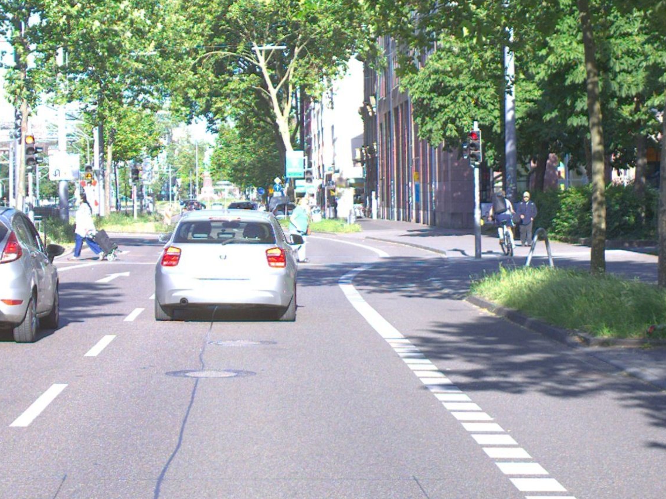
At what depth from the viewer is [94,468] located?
11.7m

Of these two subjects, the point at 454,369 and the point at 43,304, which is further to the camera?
the point at 43,304

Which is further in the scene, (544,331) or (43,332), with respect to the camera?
(544,331)

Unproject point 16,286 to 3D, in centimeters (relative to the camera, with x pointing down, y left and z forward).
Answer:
(37, 319, 2020)

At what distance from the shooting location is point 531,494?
10782 mm

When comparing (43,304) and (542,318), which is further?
(542,318)

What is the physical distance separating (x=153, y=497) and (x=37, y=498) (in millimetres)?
611

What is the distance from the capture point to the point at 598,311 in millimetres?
22820

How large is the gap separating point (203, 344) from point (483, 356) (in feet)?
10.7

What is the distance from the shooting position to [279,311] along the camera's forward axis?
81.8ft

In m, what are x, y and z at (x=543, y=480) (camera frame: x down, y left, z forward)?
(1.28, -1.17, 11.28)

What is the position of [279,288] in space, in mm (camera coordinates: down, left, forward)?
(473, 645, 24390)

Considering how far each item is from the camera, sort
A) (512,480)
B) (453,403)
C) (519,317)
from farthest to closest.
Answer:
(519,317)
(453,403)
(512,480)

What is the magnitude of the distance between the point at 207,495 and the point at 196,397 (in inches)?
210

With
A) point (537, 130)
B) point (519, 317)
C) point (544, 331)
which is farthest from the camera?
point (537, 130)

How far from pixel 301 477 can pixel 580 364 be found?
8.50 meters

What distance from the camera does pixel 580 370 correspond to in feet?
61.6

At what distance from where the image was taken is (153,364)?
1903 cm

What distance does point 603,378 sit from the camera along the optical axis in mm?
18126

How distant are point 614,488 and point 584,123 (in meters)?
49.4

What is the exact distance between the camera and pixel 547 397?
1629 cm

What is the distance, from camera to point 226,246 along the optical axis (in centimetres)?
2452

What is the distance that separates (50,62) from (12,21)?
2.63m
